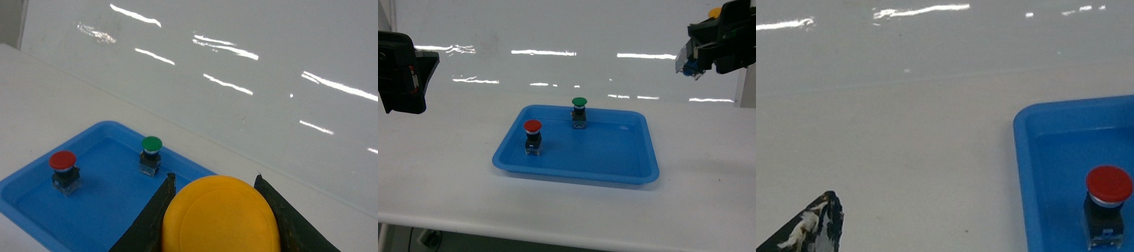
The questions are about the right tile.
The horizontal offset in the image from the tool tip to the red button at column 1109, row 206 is 3.6 inches to the right.
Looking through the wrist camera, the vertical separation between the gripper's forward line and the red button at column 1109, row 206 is 7.2 inches down.
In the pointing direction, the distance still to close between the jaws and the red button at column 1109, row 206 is 7.5 inches.
